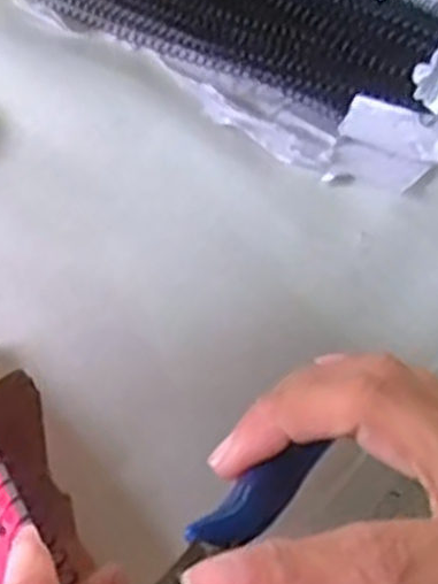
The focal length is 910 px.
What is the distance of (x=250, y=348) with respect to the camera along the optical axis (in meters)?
0.441

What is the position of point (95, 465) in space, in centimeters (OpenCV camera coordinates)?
(-5.4, 7.5, 40.2)

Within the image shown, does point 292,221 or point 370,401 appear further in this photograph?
point 292,221

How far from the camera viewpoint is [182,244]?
18.46 inches

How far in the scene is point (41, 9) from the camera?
549mm

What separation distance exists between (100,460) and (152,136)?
18.8 cm

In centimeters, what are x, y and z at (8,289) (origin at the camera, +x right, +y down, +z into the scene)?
(-10.5, -0.1, 45.0)

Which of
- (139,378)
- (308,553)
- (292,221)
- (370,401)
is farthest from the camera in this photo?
(292,221)

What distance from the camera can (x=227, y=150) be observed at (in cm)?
49.9

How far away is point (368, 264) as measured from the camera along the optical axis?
1.553 feet

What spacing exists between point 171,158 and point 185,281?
78 mm

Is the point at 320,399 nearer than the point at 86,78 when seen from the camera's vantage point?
Yes

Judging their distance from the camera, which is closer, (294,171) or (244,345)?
(244,345)

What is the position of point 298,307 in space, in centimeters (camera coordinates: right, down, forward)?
(3.9, 0.7, 45.6)

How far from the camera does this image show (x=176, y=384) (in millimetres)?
428

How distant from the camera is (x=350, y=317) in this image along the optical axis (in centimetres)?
45.7

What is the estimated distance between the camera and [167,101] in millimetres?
515

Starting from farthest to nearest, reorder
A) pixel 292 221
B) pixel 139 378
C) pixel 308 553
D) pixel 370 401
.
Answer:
pixel 292 221 > pixel 139 378 > pixel 370 401 > pixel 308 553

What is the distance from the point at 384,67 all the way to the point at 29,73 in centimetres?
20.7

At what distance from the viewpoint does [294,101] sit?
52.1 centimetres

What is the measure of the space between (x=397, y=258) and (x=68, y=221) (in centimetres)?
17.4

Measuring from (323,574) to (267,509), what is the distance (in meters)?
0.034

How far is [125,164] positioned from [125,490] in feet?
0.595
